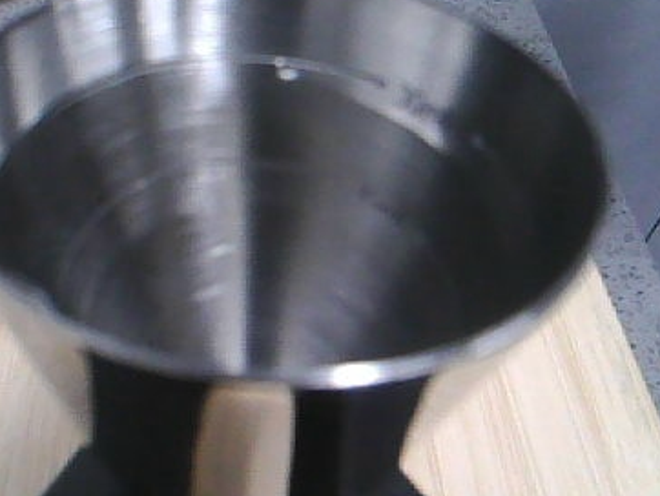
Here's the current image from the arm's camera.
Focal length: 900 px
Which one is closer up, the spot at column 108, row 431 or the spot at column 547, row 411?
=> the spot at column 108, row 431
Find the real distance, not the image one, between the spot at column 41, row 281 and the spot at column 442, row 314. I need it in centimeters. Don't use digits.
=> four centimetres
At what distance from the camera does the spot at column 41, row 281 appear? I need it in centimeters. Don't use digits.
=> nine centimetres
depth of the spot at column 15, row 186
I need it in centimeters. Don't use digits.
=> eight centimetres
